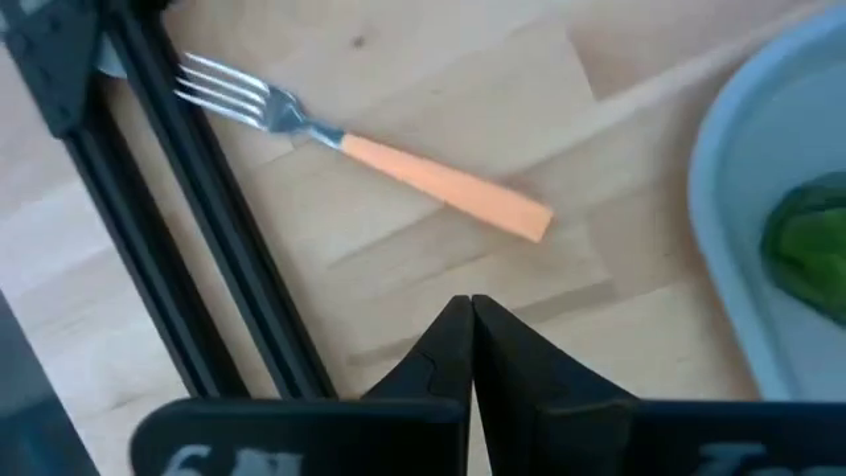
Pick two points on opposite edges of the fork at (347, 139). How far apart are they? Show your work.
Real size ≈ 21.2 cm
Edges: (183, 73), (549, 222)
Size in the image = √((549 - 183)² + (222 - 73)²) = 395 px
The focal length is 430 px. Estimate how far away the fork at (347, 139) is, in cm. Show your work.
Distance from the camera = focal length × real size / size in the image = 430 × 21.2 / 395 = 23.1 cm
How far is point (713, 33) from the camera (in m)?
0.187
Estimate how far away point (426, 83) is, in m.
0.213
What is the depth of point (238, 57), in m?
0.228
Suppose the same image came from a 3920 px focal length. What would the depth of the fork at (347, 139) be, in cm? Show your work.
Distance from the camera = focal length × real size / size in the image = 3920 × 21.2 / 395 = 210.4 cm
